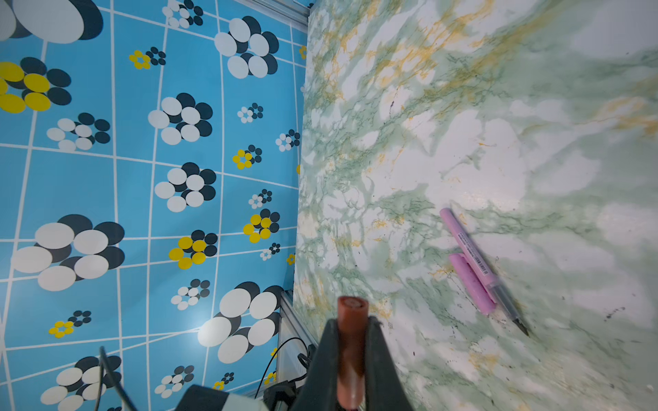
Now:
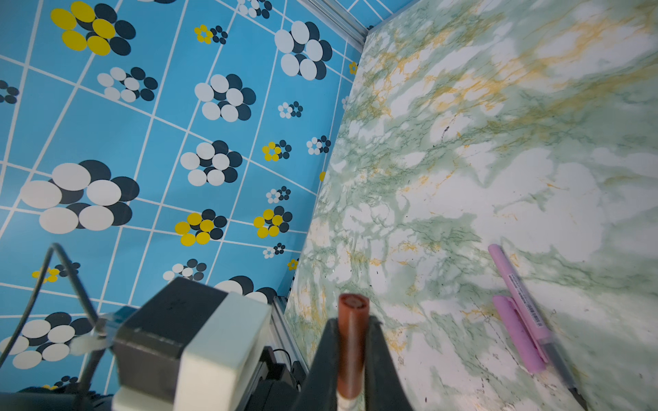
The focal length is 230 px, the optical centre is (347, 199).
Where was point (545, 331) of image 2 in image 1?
[491, 277]
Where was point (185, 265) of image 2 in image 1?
[189, 286]
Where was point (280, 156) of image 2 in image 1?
[252, 161]
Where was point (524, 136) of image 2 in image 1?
[455, 100]
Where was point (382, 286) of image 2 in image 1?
[365, 263]
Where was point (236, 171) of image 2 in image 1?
[212, 187]
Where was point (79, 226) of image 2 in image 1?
[78, 278]
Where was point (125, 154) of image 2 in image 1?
[100, 200]
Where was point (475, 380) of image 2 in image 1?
[447, 328]
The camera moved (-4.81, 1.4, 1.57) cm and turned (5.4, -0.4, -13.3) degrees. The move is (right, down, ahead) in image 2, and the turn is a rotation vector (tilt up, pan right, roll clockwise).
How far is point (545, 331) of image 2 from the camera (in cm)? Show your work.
Match in image 1: (491, 277)
Lens distortion: small, but non-square pixels can throw off triangulation
Depth: about 18.5 cm
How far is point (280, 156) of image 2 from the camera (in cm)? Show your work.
Match in image 1: (252, 161)
Lens distortion: small
Corrected for the turn = (252, 161) rotated by (-5.4, 0.4, 13.3) degrees = (264, 163)
Shift in x = 264 - 280 = -16 px
Pixels from centre = 264 - 347 = -83 px
Depth = (focal length * move right - pixels from centre * move ahead) / shift = (230 * (-4.81) - (-83) * 1.57) / (-16) = (-1106.3 - (-130.31)) / (-16) = -975.99 / (-16) = 61.0 cm
